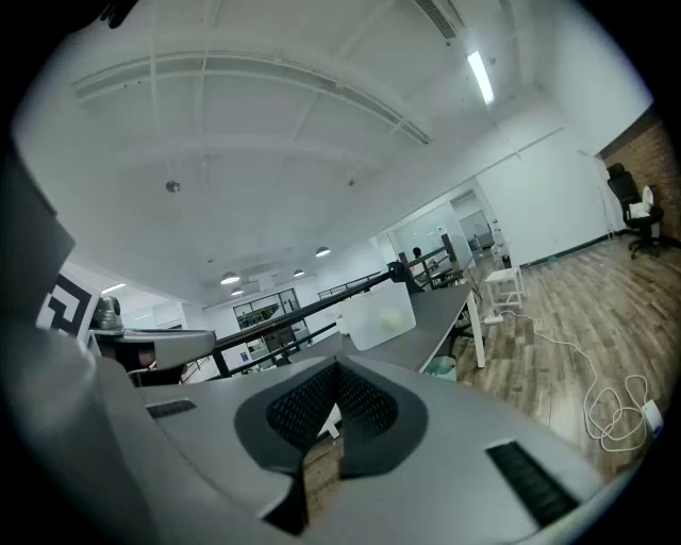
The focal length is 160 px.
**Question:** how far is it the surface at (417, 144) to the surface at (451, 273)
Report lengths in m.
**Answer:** 3.36 m

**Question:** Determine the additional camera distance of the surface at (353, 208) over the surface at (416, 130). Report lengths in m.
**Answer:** 2.38 m

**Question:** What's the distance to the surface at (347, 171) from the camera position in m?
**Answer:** 3.43 m

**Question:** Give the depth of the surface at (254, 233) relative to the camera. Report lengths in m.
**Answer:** 4.05 m

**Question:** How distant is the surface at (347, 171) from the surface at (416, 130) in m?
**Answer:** 1.75 m

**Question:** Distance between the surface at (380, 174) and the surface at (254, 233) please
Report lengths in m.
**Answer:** 3.76 m

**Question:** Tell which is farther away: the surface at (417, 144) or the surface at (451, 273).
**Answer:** The surface at (417, 144)

